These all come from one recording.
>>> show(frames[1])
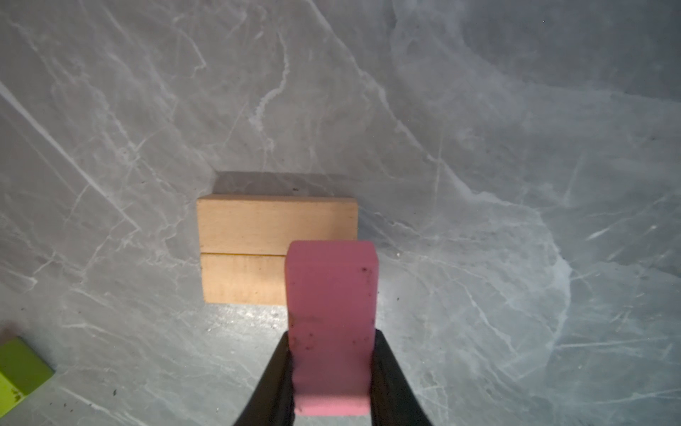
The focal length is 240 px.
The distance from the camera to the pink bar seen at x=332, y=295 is 7.4 centimetres.
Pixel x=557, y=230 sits 12.6 centimetres from the camera.
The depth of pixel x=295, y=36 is 11.0 centimetres.
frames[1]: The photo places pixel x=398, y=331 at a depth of 13.8 centimetres.
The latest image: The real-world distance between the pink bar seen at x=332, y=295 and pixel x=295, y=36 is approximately 10.7 centimetres.
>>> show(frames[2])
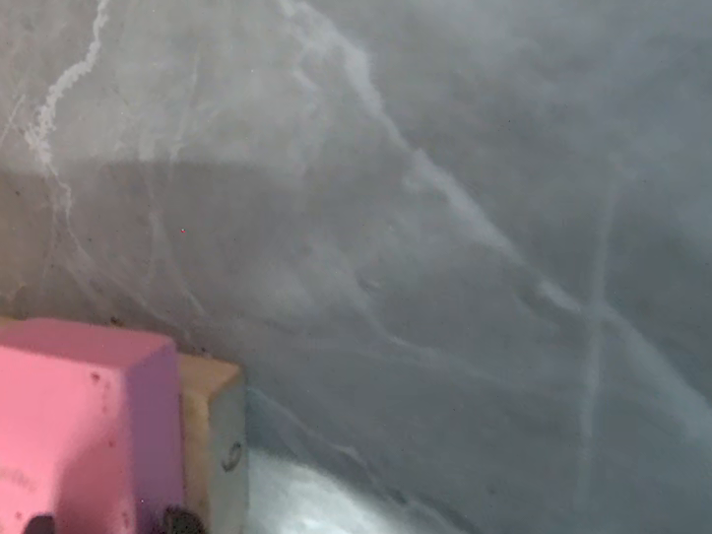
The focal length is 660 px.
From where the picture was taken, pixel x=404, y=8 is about 9.7 centimetres away.
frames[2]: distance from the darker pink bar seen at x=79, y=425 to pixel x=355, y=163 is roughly 5.3 centimetres
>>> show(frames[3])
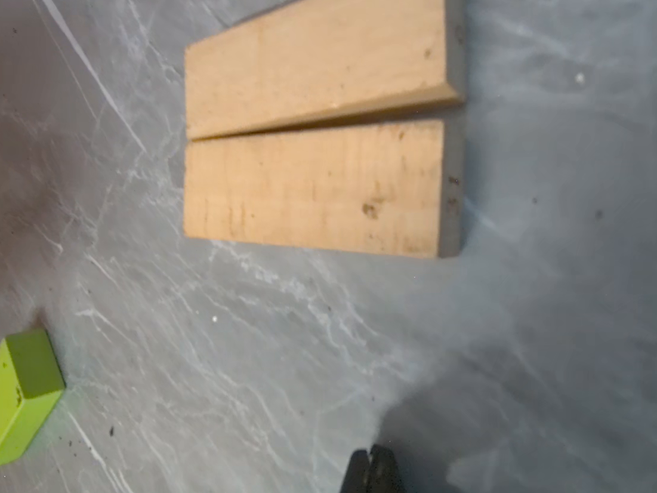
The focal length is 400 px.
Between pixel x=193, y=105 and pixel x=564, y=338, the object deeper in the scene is pixel x=193, y=105.
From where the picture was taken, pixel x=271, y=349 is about 11.9 centimetres away.
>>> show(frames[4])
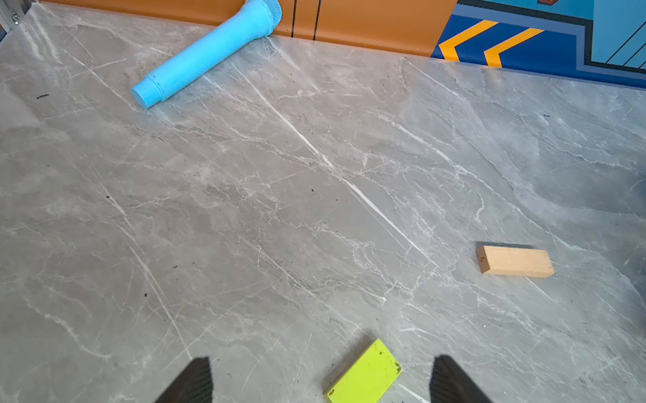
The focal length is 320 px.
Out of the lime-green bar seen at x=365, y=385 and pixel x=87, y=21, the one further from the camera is pixel x=87, y=21.
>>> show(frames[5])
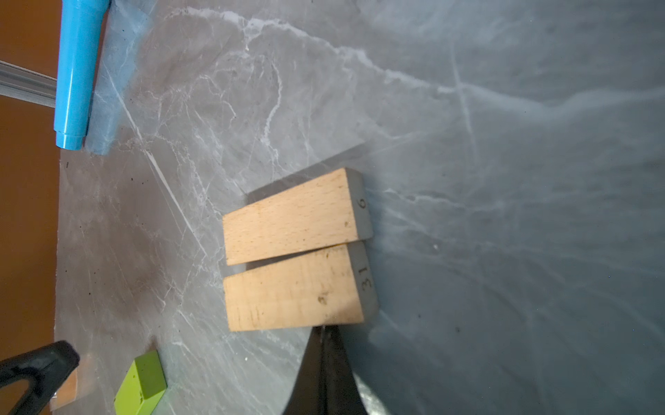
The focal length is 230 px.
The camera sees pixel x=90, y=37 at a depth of 30.2 centimetres.
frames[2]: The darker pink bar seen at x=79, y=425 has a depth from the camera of 8.9 centimetres.
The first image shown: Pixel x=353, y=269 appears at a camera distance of 7.3 centimetres.
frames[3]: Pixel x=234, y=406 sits 12.8 centimetres from the camera.
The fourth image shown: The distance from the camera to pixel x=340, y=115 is 41.8 centimetres.
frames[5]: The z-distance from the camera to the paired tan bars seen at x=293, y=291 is 9.2 centimetres.
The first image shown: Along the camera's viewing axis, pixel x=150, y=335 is 14.0 centimetres out.
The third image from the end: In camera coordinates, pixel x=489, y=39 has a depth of 8.1 centimetres.
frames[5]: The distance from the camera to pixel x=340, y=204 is 8.2 centimetres.
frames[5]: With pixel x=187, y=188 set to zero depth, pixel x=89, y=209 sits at 14.7 centimetres.
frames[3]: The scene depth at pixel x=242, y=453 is 12.7 centimetres.
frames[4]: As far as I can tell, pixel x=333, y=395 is 25.3 centimetres from the camera.
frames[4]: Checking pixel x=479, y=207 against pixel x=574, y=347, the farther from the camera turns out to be pixel x=479, y=207.
